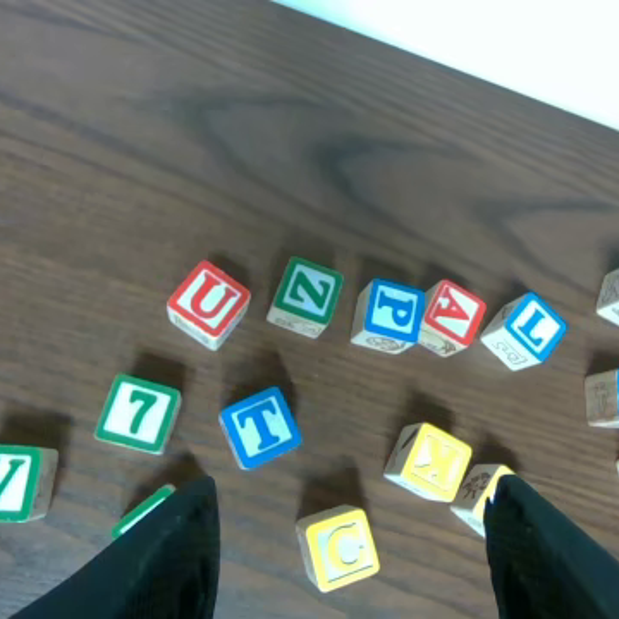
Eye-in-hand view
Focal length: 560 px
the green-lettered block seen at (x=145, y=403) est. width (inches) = 1.2
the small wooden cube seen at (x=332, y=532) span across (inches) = 1.3
